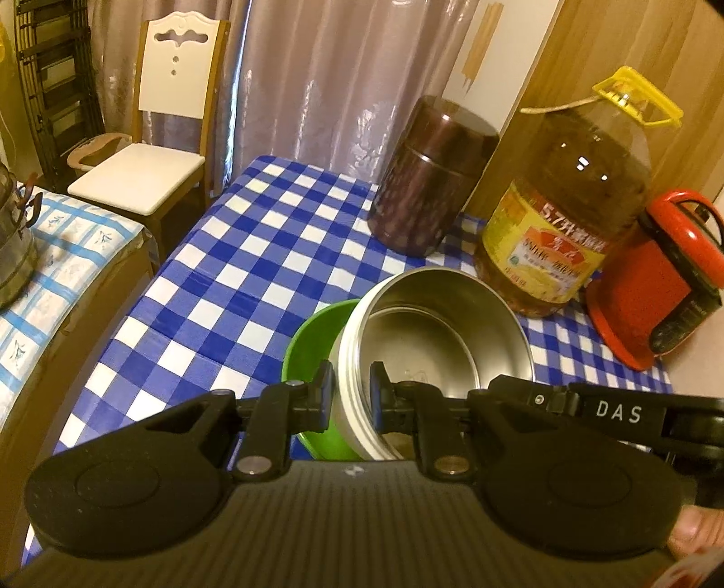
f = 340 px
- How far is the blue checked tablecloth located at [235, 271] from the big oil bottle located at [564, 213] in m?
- 0.367 meters
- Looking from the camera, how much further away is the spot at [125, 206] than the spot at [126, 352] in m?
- 0.559 meters
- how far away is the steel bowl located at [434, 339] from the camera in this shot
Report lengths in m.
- 0.208 meters
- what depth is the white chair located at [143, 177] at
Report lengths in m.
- 0.911 meters
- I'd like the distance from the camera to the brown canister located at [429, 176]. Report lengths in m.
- 0.370 meters
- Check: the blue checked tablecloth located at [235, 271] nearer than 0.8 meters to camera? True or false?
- True
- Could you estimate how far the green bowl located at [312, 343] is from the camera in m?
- 0.245 meters
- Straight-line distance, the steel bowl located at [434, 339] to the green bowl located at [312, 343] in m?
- 0.090 meters
